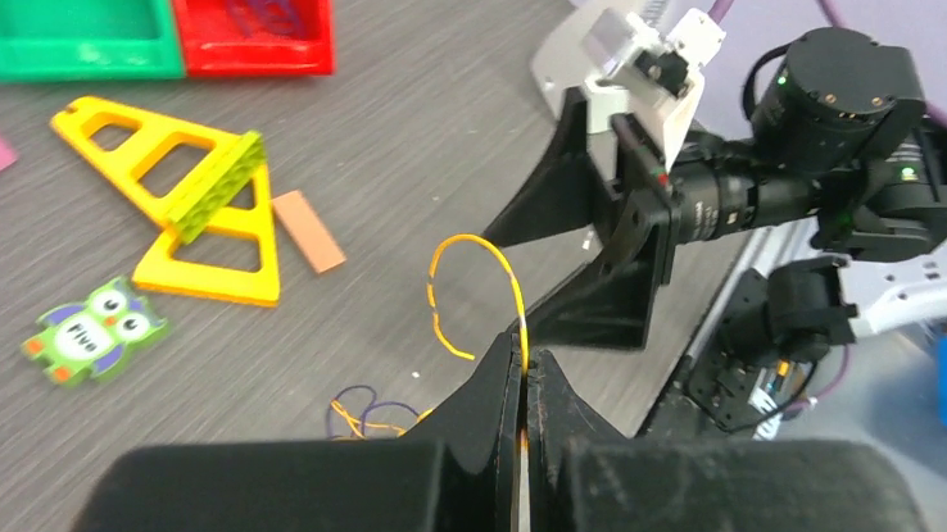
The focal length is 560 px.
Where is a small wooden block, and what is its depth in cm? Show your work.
Location: (298, 218)
Opposite edges: (282, 195), (332, 267)
Size in pixels = sqrt((332 - 282)^2 + (267 - 195)^2) = 88 px
True size: about 7.4 cm
Distance from the camera = focal length * true size / size in pixels = 560 * 7.4 / 88 = 47.1 cm
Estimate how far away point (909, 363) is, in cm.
73.5
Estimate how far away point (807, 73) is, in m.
0.268
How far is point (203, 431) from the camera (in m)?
0.387
